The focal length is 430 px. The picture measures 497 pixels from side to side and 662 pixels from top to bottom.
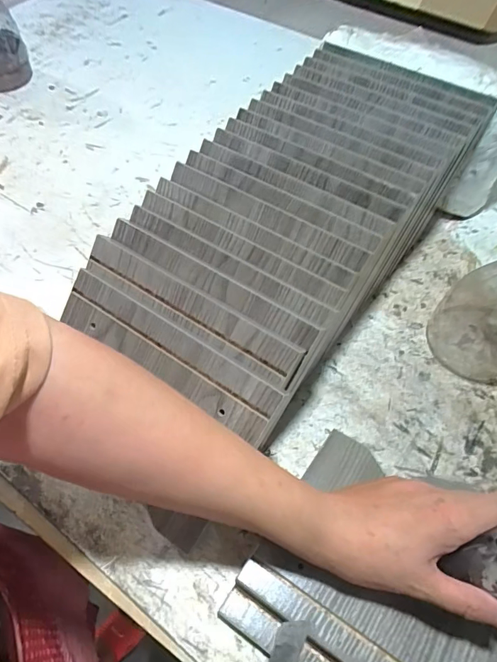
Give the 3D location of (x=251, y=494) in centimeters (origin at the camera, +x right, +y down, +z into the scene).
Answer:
(0.2, 9.5, 23.7)

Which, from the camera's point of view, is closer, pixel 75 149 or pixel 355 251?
pixel 355 251

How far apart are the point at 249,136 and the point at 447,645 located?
0.435 meters

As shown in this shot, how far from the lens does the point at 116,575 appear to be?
11.67 inches

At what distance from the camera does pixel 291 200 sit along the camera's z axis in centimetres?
38.5

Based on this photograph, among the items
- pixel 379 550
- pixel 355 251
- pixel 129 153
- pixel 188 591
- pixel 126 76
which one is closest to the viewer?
pixel 379 550

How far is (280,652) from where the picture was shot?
0.833 feet

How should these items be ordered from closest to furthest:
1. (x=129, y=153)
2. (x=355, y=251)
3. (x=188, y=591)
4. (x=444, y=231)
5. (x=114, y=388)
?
(x=114, y=388) < (x=188, y=591) < (x=355, y=251) < (x=444, y=231) < (x=129, y=153)

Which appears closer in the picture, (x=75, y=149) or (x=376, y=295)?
(x=376, y=295)

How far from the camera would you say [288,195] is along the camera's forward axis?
0.389 meters

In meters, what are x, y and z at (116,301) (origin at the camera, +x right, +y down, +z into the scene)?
(-0.103, -0.020, 0.331)

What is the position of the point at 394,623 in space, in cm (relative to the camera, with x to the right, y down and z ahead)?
(9.7, 19.6, 27.0)

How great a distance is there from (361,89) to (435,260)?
0.636 feet

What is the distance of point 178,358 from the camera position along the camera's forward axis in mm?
313

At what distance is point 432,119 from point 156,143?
36.6cm

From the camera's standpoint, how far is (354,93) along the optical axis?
486 millimetres

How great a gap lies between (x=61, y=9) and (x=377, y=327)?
0.905m

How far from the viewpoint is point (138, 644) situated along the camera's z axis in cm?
93.5

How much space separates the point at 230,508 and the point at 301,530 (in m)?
0.047

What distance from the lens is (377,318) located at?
47.4 cm

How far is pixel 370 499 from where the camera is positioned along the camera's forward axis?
0.279 meters

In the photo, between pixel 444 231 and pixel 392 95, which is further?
pixel 444 231

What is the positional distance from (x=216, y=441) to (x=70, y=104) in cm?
68.8
